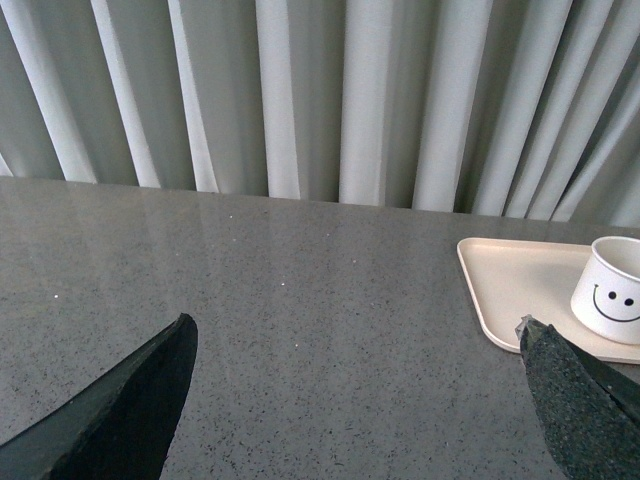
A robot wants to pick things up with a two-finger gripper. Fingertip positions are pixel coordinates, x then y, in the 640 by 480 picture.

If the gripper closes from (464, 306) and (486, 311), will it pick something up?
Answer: Yes

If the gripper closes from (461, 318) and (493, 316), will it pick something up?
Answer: Yes

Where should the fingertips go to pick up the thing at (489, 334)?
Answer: [[463, 308], [486, 308]]

